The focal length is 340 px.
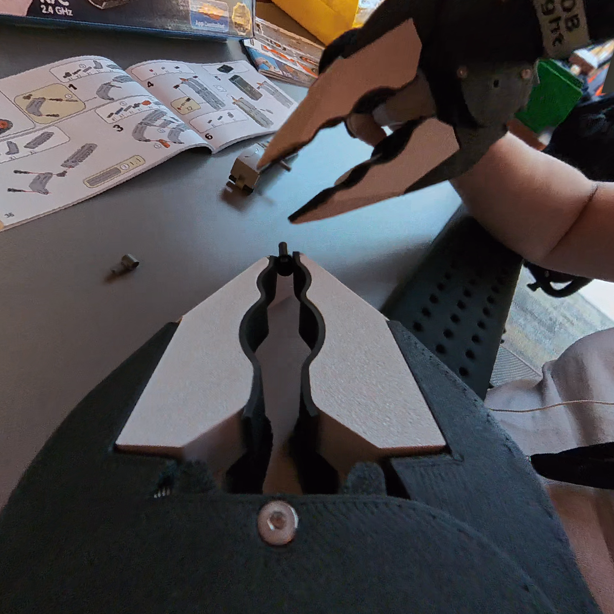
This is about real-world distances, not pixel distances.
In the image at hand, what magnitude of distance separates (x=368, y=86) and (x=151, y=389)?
16.6cm

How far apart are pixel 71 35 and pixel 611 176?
117.9 cm

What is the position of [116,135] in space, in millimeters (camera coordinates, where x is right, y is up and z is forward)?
(-148, 133, 244)

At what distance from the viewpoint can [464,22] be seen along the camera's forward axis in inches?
6.45

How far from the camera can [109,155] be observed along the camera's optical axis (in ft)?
0.77

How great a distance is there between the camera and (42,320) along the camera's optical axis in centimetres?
17.1

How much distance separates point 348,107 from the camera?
0.526 ft

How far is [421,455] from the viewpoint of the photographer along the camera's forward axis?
0.218 feet

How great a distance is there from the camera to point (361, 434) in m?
0.07

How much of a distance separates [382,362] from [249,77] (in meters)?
0.45

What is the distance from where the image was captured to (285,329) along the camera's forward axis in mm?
238

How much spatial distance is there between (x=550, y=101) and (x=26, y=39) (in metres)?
0.95

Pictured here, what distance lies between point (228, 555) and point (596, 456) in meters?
0.26

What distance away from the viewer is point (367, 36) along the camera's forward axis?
154mm

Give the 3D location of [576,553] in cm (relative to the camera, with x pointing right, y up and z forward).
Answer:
(14.6, -13.4, 20.2)

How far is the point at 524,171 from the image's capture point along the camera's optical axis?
1.118 ft

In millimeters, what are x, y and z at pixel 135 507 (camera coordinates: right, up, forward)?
(-27, -31, 52)

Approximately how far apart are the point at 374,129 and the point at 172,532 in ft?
0.78
